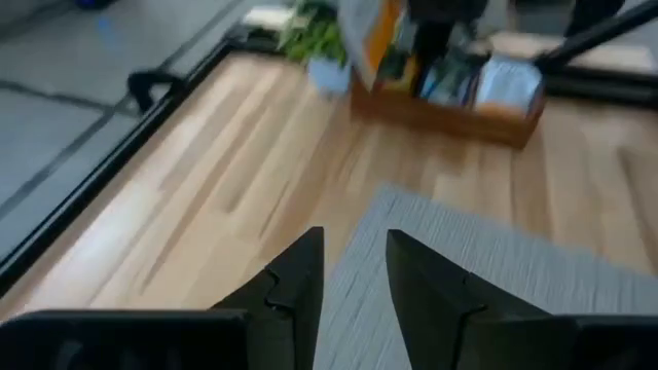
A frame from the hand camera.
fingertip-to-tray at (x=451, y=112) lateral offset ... Right: 147 millimetres
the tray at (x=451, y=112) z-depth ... 437 millimetres
